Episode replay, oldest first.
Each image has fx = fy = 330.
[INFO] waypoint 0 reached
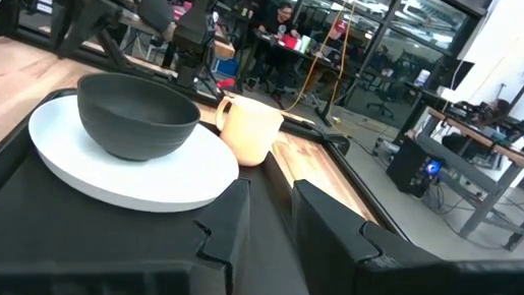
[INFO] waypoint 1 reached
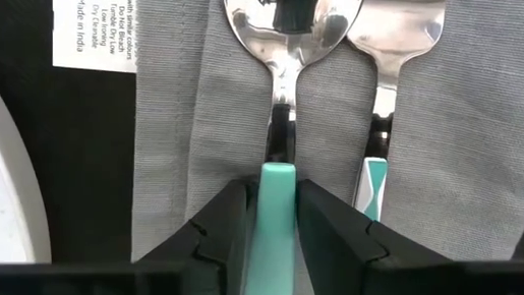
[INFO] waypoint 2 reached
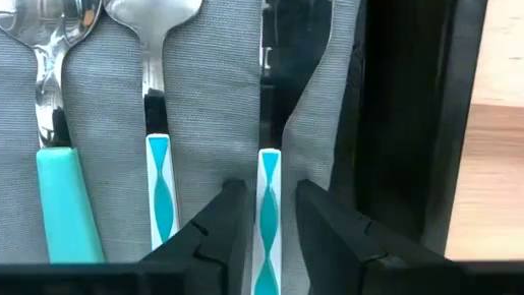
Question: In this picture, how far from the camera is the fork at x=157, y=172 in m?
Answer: Close to 0.10 meters.

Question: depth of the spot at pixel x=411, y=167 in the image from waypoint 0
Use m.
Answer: Estimated at 3.12 meters.

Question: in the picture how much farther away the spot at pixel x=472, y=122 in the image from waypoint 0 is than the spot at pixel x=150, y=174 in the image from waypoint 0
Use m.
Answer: 2.72 meters farther.

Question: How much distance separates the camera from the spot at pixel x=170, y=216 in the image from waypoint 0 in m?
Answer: Approximately 0.35 meters.

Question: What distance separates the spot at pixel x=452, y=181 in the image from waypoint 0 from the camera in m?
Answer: Looks like 3.08 meters.

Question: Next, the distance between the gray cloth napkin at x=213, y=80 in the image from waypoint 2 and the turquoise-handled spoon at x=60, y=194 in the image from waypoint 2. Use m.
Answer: Just about 0.06 meters.

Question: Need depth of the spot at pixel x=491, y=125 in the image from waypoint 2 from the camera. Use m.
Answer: Around 0.11 meters.

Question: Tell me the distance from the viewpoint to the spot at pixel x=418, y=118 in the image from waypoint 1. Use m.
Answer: About 0.10 meters.

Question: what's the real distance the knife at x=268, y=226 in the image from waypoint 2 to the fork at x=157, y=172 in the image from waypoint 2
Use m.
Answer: 0.04 meters or so.

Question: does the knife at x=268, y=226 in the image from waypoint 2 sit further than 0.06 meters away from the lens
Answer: yes

